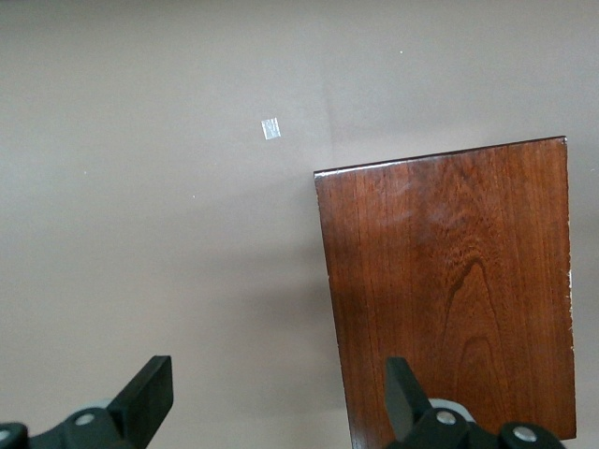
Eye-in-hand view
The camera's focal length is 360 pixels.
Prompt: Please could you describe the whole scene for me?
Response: A glossy reddish-brown wooden object with a visible grain and some chipped edges sits on the right against a plain grey-beige surface. Two dark gripper fingers with metal screws reach in from the bottom edge. A small, pale square patch can be seen on the surface near the top.

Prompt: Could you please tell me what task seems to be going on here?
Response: Possibly reaching for an object

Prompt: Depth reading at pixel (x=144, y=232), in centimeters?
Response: Around 60.4cm.

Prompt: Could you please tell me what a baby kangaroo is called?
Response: A baby kangaroo is called a joey.

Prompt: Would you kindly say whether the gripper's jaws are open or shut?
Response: Open, set apart

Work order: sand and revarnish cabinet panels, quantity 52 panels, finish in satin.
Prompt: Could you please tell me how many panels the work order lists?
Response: The work order lists 52 panels.

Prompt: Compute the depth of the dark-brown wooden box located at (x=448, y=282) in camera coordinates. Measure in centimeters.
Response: I'd estimate 38.5cm.

